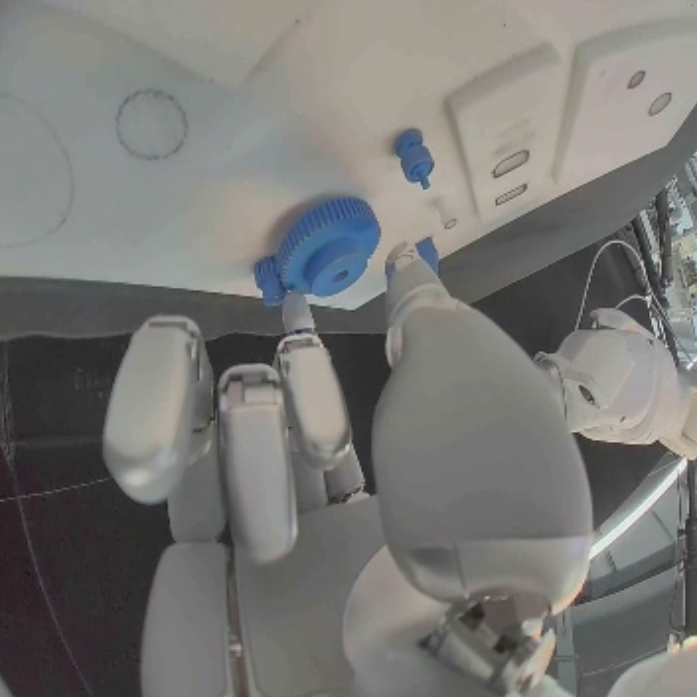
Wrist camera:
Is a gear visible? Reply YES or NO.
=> YES
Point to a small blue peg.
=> (415,158)
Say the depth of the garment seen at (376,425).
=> no garment in this image
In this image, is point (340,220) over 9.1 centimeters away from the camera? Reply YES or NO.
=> YES
